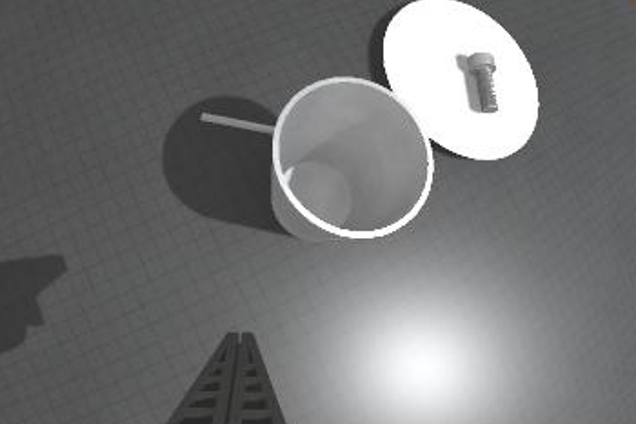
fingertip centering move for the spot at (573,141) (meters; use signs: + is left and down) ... [-0.304, -0.033]
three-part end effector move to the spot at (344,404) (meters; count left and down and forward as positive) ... [-0.061, +0.138, +0.123]
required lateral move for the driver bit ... left
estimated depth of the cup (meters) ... 0.311
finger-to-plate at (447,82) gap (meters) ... 0.311
